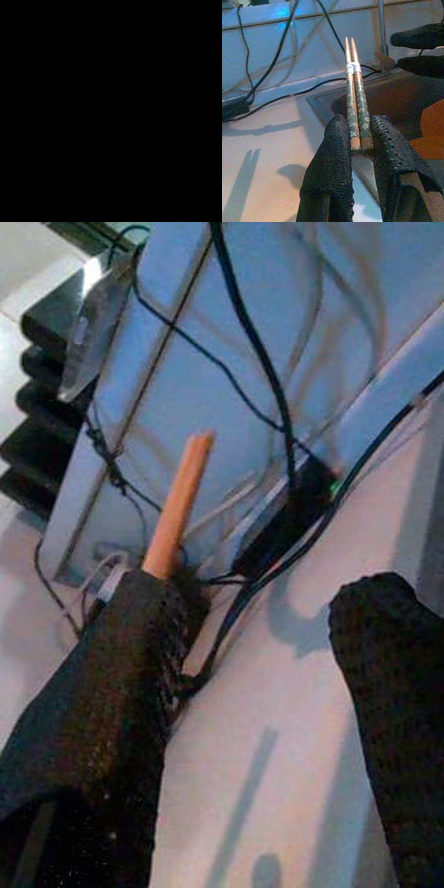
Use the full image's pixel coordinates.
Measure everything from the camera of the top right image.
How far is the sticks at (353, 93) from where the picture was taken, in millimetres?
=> I'd estimate 132 mm.
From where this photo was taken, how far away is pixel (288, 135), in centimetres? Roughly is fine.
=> Its depth is about 33 cm.
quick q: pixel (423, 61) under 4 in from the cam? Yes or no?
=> no
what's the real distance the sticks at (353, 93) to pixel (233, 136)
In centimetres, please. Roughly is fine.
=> Straight line: 33 cm.
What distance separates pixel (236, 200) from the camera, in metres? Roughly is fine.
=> It's 0.20 m away.
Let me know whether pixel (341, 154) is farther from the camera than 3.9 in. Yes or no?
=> no
